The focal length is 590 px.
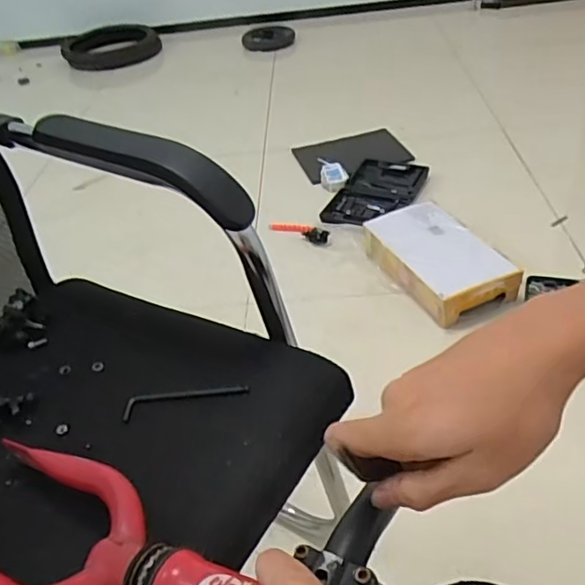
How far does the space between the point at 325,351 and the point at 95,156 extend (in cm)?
87.4

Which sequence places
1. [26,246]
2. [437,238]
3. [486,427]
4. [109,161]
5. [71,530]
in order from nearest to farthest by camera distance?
1. [486,427]
2. [71,530]
3. [109,161]
4. [26,246]
5. [437,238]

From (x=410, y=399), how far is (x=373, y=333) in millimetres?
1080

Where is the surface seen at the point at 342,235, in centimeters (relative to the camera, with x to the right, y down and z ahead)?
(12.8, -14.6, 151.9)

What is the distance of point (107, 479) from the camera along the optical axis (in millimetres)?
459

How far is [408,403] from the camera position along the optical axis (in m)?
0.307

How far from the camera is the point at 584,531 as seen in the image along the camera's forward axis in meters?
0.947

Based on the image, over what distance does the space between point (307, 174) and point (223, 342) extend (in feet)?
4.142

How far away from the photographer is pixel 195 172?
0.548 metres

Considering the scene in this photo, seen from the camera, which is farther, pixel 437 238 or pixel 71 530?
pixel 437 238

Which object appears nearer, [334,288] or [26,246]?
[26,246]

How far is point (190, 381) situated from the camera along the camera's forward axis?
587mm

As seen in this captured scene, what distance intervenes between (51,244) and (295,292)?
0.739 metres

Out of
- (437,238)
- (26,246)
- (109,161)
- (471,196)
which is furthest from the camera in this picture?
(471,196)

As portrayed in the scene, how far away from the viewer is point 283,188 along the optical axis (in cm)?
175.4

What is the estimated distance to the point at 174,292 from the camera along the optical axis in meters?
1.519

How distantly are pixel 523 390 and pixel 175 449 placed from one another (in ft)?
1.107

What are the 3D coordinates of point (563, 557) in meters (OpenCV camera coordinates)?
(0.427, 0.417, 0.929)

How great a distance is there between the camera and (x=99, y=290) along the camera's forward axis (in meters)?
0.759

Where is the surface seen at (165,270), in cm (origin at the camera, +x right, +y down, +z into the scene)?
(-33.0, -5.6, 153.0)

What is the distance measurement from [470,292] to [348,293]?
0.933 ft

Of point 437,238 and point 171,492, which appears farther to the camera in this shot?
point 437,238

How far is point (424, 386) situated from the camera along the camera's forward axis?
0.310m
